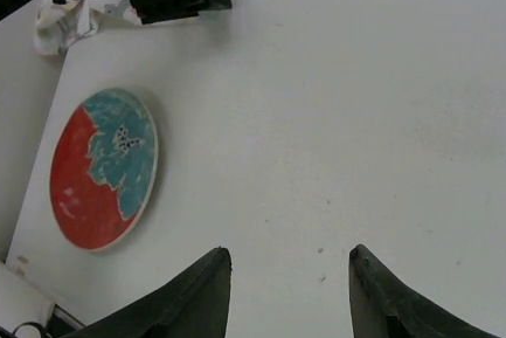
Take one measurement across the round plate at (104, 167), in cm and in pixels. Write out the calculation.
Actual size ≈ 21.2 cm
Opposite edges: (77, 246), (129, 91)
Size in pixels = sqrt((129 - 77)^2 + (246 - 91)^2) = 163 px
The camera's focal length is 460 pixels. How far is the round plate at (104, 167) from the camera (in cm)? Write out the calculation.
Distance = focal length * actual size / size in pixels = 460 * 21.2 / 163 = 59.8 cm
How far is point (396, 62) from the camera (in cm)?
42.4
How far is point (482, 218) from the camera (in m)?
0.368
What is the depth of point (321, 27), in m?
0.472
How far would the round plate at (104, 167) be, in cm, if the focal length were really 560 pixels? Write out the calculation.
Distance = focal length * actual size / size in pixels = 560 * 21.2 / 163 = 72.8 cm
